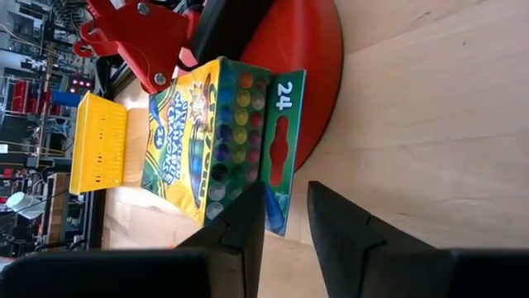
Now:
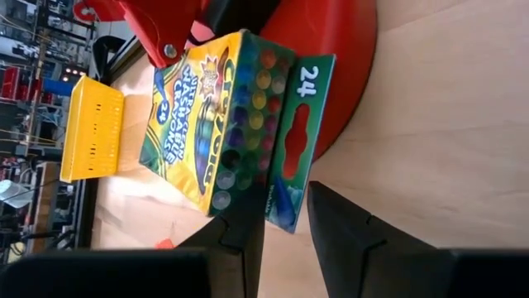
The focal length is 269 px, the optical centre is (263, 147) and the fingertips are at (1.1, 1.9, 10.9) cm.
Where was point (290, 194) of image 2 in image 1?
[278, 200]
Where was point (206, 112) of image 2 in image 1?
[196, 132]
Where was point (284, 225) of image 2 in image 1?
[275, 228]
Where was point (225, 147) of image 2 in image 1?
[213, 162]
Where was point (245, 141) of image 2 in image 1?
[232, 155]
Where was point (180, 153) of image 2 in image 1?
[177, 173]
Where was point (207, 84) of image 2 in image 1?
[195, 107]
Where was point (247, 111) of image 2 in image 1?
[231, 128]
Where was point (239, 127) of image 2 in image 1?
[224, 143]
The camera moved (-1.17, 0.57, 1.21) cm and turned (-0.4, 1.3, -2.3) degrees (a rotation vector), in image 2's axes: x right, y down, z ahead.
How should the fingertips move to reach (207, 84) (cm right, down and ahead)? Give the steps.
In image 1: (195, 107)
Lens distortion: small
With the camera's turn undone = (195, 107) rotated by (0.4, -1.3, 2.3) degrees = (190, 102)
Parallax in y = 102 - 84 = 18 px
Pixels from centre = 102 - 147 = -45 px
Depth = (focal length × move down - pixels from centre × move ahead) / parallax = (269 × 0.57 - (-45) × 1.21) / 18 = (153.33 - (-54.45)) / 18 = 207.78 / 18 = 11.5 cm
Right of the camera = (x - centre x) × depth / focal length = (207 - 263) × 11.5 / 269 = -2.4 cm
Down from the camera = (y - centre y) × depth / focal length = (84 - 147) × 11.5 / 269 = -2.7 cm
From the fingertips = (right, down, depth) - fingertips = (-2.4, -2.7, 11.5) - (1.1, 1.9, 10.9) = (-3.5, -4.6, 0.6) cm
Between the fingers? no
